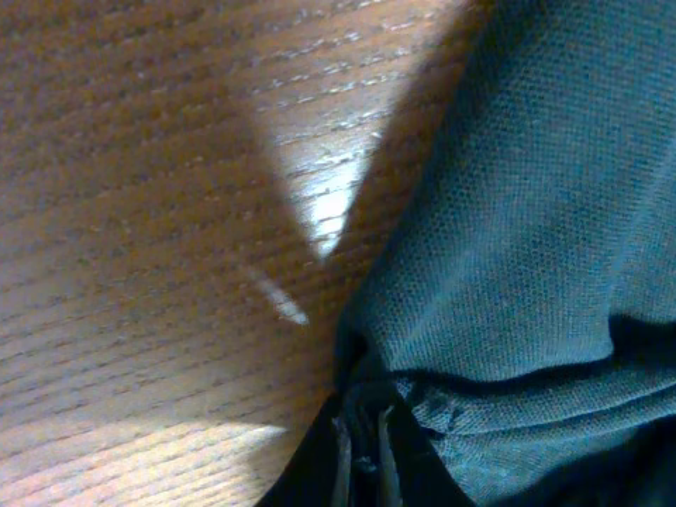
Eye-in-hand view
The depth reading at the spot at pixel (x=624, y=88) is 7 centimeters.
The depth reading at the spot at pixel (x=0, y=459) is 8 centimeters.
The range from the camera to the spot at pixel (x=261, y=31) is 6 centimeters.
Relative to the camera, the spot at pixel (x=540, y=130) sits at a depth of 7 centimeters.
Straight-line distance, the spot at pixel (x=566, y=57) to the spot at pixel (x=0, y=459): 11 centimeters.
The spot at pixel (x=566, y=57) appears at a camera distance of 7 centimeters.
